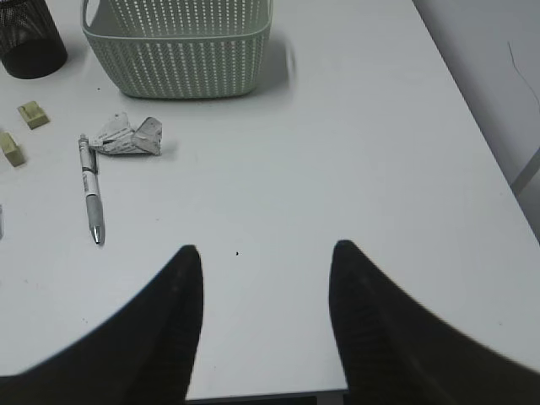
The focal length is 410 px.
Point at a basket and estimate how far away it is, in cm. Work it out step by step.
Pixel: (177, 46)
Edges: (92, 49), (265, 49)
Size in pixels = 265 − 92 = 173 px
Physical size ≈ 18.5 cm
Distance = focal length × physical size / size in pixels = 410 × 18.5 / 173 = 43.8 cm
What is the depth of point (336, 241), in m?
0.381
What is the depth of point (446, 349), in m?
0.070
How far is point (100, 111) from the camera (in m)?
0.490
